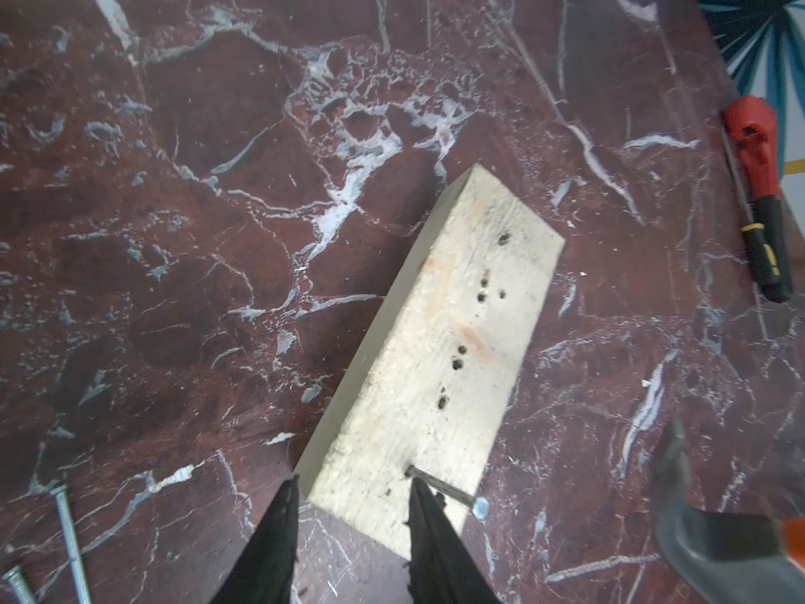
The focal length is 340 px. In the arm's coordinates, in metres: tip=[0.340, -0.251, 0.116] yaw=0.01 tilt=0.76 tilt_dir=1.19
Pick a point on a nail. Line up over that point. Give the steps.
Nail: pixel (445, 488)
Where the gripper would land: (291, 437)
Offset right in the picture ≈ 0.068 m
Offset up in the picture ≈ -0.021 m
Picture right, in the arm's axes = (cos(yaw), sin(yaw)) = (cos(0.01), sin(0.01)) = (1.000, 0.010)
Picture up, in the arm's axes = (-sin(yaw), cos(yaw)) = (-0.010, 1.000)
Move = offset right × picture right + offset up × picture up = 0.068 × (1.000, 0.010) + (-0.021) × (-0.010, 1.000) = (0.068, -0.020) m
New position = tip + move = (0.340, -0.251) + (0.068, -0.020) = (0.408, -0.271) m
Distance to move = √(0.068² + (-0.020)²) = 0.071 m
Lined up to begin with (within 0.02 m)? 0.071 ≥ 0.02, so no
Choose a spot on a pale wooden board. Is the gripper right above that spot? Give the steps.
Pale wooden board: pixel (455, 355)
Where the gripper would land: (291, 437)
Offset right in the picture ≈ 0.080 m
Offset up in the picture ≈ 0.040 m
Picture right, in the arm's axes = (cos(yaw), sin(yaw)) = (cos(0.01), sin(0.01)) = (1.000, 0.010)
Picture up, in the arm's axes = (-sin(yaw), cos(yaw)) = (-0.010, 1.000)
Move = offset right × picture right + offset up × picture up = 0.080 × (1.000, 0.010) + 0.040 × (-0.010, 1.000) = (0.080, 0.041) m
New position = tip + move = (0.340, -0.251) + (0.080, 0.041) = (0.420, -0.210) m
Distance to move = √(0.080² + 0.041²) = 0.090 m
Lined up (within 0.02 m)? 0.090 ≥ 0.02, so no
